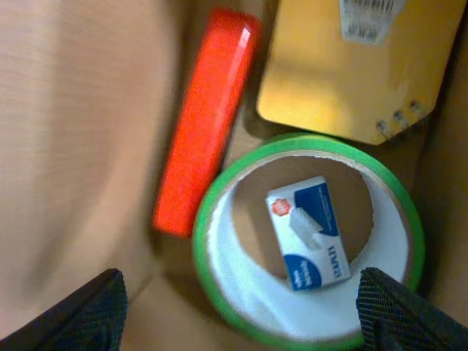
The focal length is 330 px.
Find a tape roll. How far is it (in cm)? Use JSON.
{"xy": [299, 320], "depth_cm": 14.7}
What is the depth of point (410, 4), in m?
0.144
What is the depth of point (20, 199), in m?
0.092
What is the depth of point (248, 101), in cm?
17.1
